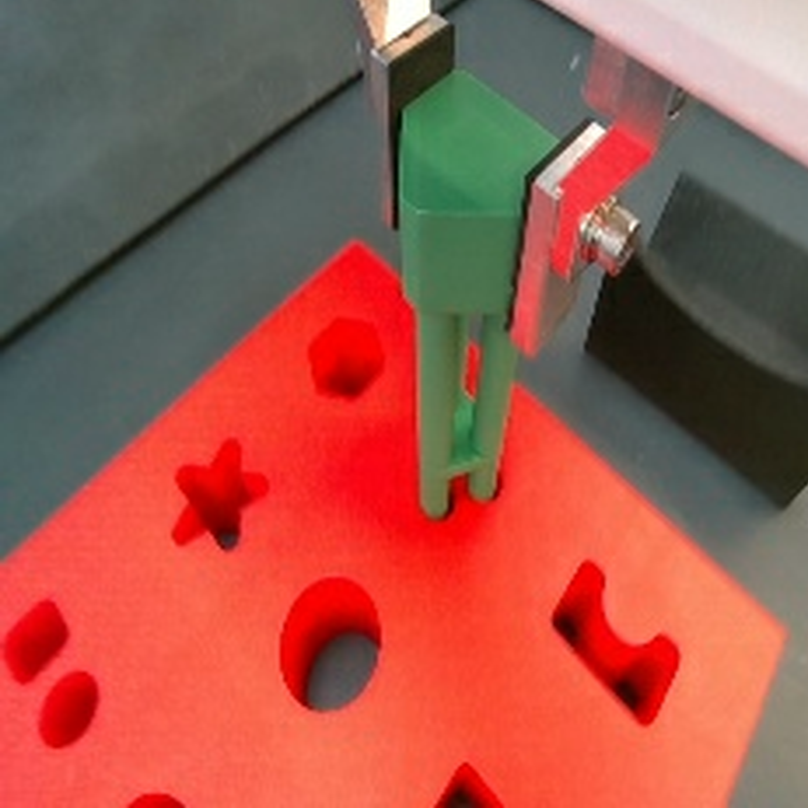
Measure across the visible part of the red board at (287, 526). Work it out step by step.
True size ≈ 24.1 cm
Endpoints: (47, 526), (669, 526)
Apparent size = 669 - 47 = 622 px
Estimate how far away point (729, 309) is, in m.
0.32
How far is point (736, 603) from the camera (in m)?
0.20
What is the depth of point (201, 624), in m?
0.19
